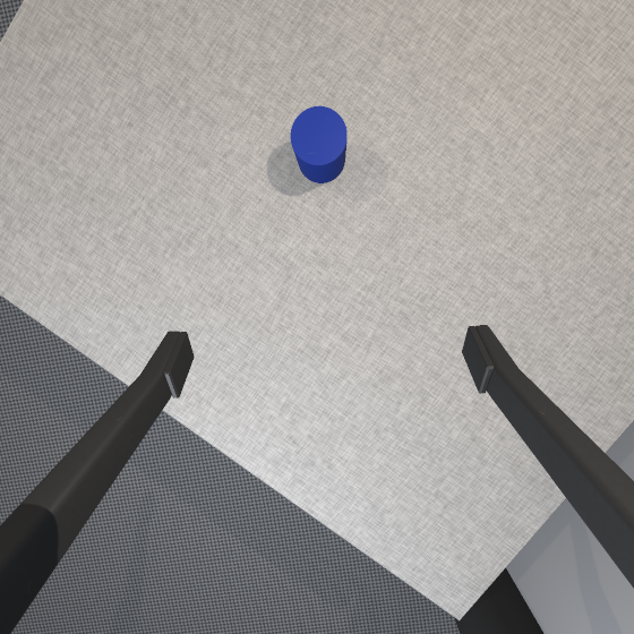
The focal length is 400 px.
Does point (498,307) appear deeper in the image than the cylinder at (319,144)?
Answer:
yes
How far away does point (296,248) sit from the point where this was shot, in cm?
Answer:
About 40.6 centimetres from the camera.
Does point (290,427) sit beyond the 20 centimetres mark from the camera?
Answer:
yes
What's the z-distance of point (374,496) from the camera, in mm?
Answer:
Roughly 430 millimetres.
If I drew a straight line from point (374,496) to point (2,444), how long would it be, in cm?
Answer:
Approximately 140.2 centimetres.
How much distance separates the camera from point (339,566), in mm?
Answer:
Looks like 1282 millimetres.
